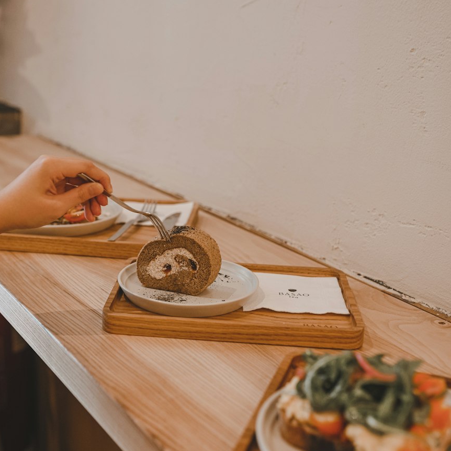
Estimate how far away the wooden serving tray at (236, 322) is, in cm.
90.1
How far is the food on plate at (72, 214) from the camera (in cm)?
128.5
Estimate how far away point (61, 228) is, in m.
1.255
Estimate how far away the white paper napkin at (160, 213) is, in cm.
144.6
